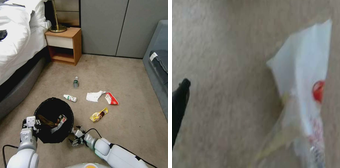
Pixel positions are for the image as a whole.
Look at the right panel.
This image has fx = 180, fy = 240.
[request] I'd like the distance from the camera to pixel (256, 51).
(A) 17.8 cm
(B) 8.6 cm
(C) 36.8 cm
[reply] (A) 17.8 cm
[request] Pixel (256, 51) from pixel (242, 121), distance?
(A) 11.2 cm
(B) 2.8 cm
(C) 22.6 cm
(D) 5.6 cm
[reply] (D) 5.6 cm
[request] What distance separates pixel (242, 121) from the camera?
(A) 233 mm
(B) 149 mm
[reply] (B) 149 mm
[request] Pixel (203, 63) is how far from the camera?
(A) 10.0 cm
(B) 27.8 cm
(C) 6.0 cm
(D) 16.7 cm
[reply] (D) 16.7 cm
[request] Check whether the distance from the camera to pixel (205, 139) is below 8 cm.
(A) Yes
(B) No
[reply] (B) No
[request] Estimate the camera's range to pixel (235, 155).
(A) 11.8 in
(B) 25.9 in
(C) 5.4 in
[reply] (C) 5.4 in
